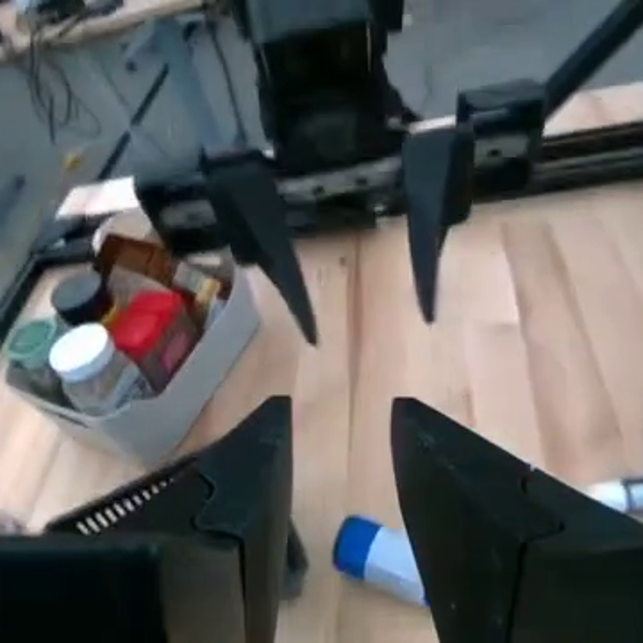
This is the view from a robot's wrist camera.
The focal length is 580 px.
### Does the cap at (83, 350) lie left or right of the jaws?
left

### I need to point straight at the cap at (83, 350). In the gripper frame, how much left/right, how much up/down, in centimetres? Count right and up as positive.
[-16.0, -10.1]

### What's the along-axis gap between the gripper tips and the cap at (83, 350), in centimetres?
28.3

